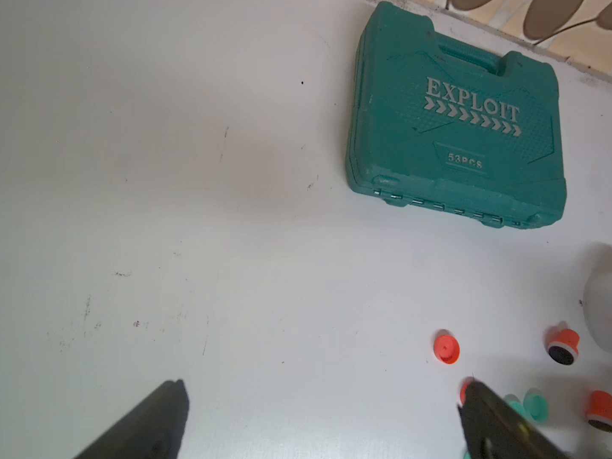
- To get farther from the red cap at (602,419), which way should the gripper slide sideways in the camera's view, left or right?
- Left
- Is the red cap at (602,419) most distant from the right or left edge of the photo?
- Left
